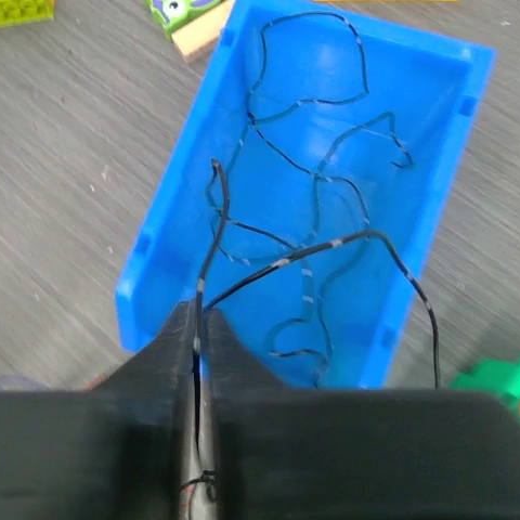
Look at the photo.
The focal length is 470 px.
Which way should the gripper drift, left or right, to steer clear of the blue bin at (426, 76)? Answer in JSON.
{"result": "left"}
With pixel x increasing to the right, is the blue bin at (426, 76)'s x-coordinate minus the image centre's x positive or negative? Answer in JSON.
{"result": "positive"}
